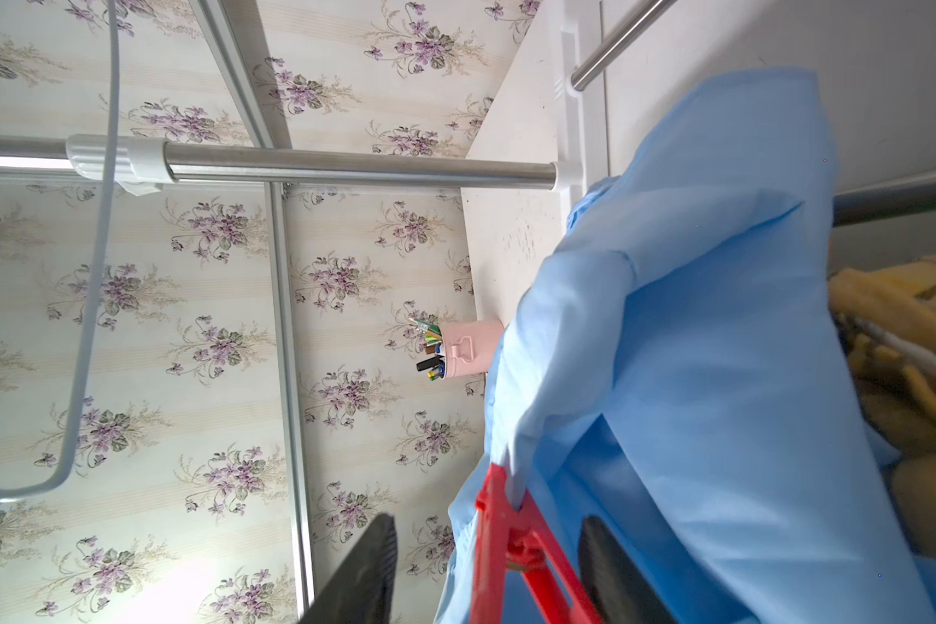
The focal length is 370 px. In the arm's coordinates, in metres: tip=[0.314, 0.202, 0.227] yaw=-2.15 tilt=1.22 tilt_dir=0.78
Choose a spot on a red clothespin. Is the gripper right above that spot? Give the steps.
Red clothespin: at (518, 543)
Where the gripper would land: (703, 470)
Gap right in the picture ≈ 0.007 m (measured in the arm's xy plane; from this camera angle, the point appears left of the landing spot)
Gap up in the picture ≈ 0.002 m
Picture right, in the arm's axes = (cos(yaw), sin(yaw)) = (cos(-2.15), sin(-2.15)) = (-0.547, -0.837)
Picture up, in the arm's axes = (-sin(yaw), cos(yaw)) = (0.837, -0.547)
Move = gap right · picture right + gap up · picture up = 0.007 · (-0.547, -0.837) + 0.002 · (0.837, -0.547) = (-0.002, -0.007) m
New position = tip + move = (0.314, 0.202) + (-0.002, -0.007) = (0.312, 0.195) m
Length of the move = √((-0.002)² + (-0.007)²) = 0.007 m
Lined up (within 0.02 m)? 0.007 < 0.02, so yes
